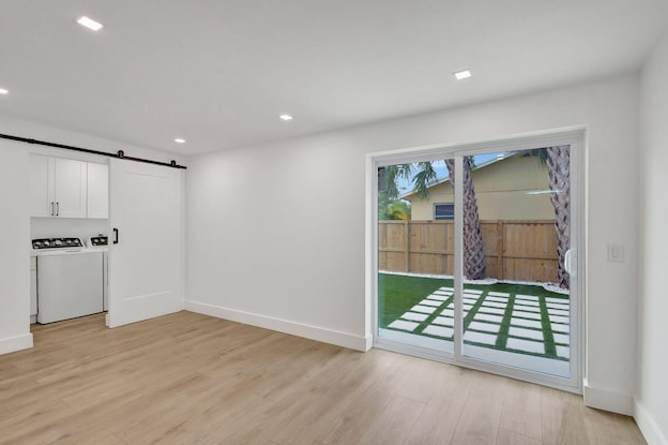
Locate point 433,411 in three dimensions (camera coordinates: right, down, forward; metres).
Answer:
(0.72, 1.36, 2.37)

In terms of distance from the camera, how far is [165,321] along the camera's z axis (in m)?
4.56

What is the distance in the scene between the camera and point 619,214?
234 centimetres

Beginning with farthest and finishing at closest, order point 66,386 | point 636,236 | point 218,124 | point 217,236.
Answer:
point 217,236, point 218,124, point 66,386, point 636,236

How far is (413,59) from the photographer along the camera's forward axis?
7.01 ft

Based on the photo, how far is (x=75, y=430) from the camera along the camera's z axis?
2.15m

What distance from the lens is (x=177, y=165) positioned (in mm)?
4988

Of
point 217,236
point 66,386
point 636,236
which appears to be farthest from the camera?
point 217,236

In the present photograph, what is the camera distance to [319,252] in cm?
384

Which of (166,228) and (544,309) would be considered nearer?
(544,309)

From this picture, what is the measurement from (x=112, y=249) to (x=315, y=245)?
8.75 feet

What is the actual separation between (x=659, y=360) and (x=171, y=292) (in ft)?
17.5

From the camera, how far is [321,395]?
8.53 ft

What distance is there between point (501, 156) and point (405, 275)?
1.54 meters

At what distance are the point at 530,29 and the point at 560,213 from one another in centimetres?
161

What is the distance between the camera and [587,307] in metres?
2.46

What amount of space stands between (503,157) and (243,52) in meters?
2.38

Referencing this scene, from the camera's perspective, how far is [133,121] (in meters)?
3.45

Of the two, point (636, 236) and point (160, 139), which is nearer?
point (636, 236)

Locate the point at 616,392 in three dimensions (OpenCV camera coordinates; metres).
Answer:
(2.03, 1.22, 2.34)

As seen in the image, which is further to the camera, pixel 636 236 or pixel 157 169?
pixel 157 169

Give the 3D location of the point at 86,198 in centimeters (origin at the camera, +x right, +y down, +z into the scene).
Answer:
(-391, -37, 522)

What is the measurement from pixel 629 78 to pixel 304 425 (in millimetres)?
3314
